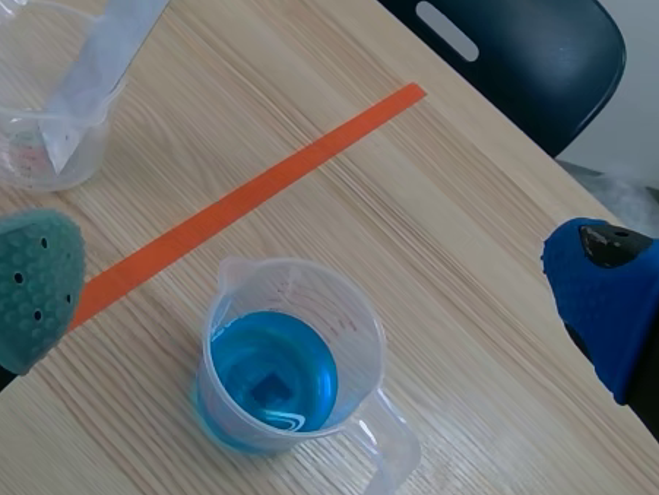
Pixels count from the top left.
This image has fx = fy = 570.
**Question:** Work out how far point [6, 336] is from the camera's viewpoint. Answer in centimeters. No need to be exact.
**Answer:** 9cm

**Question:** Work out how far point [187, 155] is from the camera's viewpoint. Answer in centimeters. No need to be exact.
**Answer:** 43cm

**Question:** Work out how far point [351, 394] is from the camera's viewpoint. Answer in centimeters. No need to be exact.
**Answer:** 32cm

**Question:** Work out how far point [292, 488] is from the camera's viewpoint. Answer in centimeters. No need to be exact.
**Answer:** 34cm

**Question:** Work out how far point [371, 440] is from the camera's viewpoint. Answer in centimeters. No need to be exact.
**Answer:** 28cm

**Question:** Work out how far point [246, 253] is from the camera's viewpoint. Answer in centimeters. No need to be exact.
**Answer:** 40cm

